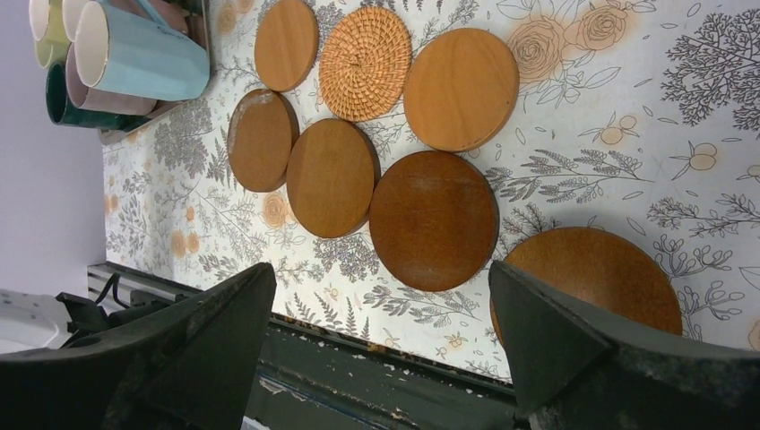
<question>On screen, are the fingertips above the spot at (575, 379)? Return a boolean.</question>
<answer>true</answer>
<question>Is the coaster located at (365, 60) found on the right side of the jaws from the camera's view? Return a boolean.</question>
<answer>false</answer>
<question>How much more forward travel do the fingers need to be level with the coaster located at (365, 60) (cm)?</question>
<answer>23.8 centimeters</answer>
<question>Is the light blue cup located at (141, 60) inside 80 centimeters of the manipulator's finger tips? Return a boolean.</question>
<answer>true</answer>
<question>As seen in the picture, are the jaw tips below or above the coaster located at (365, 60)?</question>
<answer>below</answer>
